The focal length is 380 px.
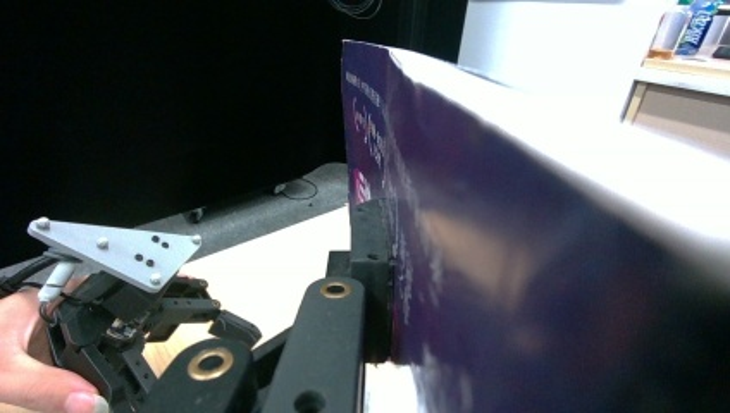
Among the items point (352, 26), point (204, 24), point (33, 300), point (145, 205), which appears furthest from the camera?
point (352, 26)

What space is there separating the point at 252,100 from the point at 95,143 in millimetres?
512

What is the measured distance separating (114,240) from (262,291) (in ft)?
0.745

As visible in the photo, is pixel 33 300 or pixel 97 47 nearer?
pixel 33 300

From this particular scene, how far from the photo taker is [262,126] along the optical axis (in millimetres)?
1449

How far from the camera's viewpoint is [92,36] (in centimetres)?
97.6

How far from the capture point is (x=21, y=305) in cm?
21.7

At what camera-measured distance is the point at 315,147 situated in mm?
1671

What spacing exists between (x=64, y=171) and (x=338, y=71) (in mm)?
1000

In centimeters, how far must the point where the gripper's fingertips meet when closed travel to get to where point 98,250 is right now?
19.5

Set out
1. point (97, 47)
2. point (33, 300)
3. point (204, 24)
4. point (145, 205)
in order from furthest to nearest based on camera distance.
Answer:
point (145, 205), point (204, 24), point (97, 47), point (33, 300)

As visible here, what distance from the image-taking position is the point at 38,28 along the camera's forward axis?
904 millimetres

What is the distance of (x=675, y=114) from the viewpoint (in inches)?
44.46

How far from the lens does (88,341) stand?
0.217m

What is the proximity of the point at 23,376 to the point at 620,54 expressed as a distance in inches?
59.50

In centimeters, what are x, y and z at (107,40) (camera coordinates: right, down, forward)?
(-69.0, -44.8, 100.1)

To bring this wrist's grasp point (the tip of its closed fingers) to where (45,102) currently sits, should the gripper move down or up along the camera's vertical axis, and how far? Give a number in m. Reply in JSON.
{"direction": "up", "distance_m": 0.281}

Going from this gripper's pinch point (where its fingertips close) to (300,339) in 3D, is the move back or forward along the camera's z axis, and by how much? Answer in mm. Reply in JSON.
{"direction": "back", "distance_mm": 49}

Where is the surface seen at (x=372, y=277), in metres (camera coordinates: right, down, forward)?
(0.002, 0.017, 0.090)

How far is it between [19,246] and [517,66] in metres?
1.788

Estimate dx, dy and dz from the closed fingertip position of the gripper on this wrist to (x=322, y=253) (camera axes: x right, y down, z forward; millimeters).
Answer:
(-63, 57, 388)

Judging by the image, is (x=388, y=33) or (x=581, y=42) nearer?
(x=581, y=42)

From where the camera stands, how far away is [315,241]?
1.724ft

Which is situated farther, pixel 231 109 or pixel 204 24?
pixel 231 109

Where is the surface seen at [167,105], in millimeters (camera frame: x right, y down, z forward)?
(-622, -320, 1184)

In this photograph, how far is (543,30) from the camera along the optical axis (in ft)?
4.391

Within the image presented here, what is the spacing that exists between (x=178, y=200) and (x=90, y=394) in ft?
4.245
